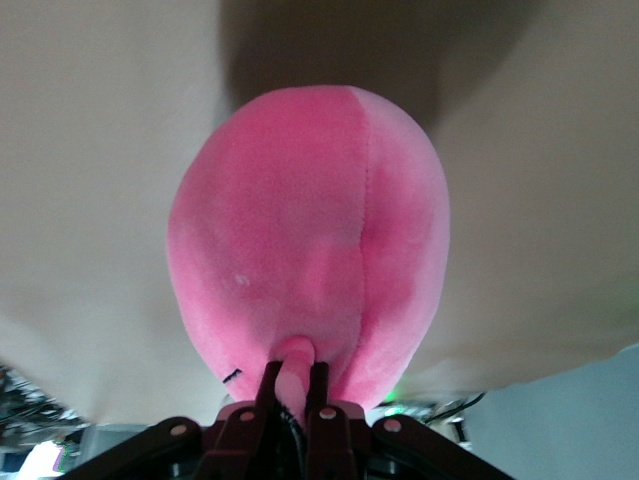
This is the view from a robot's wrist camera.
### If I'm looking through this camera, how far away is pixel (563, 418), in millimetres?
Approximately 925 mm.

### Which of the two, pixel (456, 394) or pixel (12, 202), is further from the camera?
Pixel (456, 394).

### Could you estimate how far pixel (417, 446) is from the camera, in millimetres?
Approximately 99 mm.

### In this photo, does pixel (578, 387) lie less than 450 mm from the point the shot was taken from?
No.

